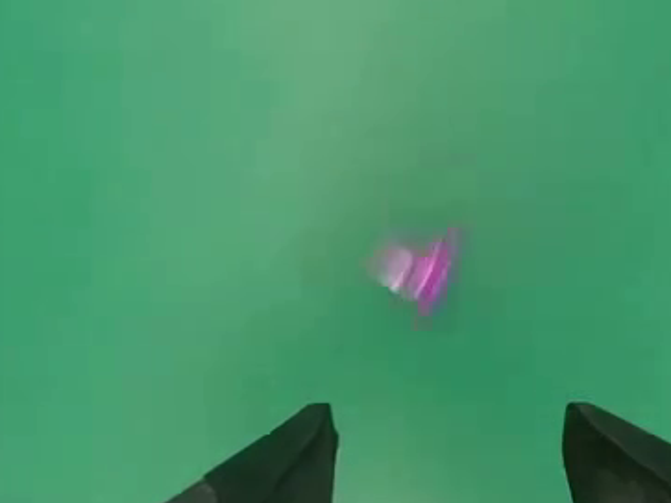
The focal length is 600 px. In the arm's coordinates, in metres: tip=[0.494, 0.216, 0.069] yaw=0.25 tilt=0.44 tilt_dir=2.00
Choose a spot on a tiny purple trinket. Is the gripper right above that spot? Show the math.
Tiny purple trinket: pixel (411, 269)
Where the gripper would land: (449, 417)
Gap right in the image ≈ -0.009 m
Gap up in the image ≈ 0.038 m
Image right, in the arm's axes = (cos(yaw), sin(yaw)) = (cos(0.25), sin(0.25)) = (0.969, 0.247)
Image up, in the arm's axes = (-sin(yaw), cos(yaw)) = (-0.247, 0.969)
Move = gap right · image right + gap up · image up = -0.009 · (0.969, 0.247) + 0.038 · (-0.247, 0.969) = (-0.018, 0.035) m
Target = tip + move = (0.494, 0.216) + (-0.018, 0.035) = (0.476, 0.251) m
Length of the move = √((-0.018)² + 0.035²) = 0.039 m
Lined up (within 0.02 m)? 0.039 ≥ 0.02, so no
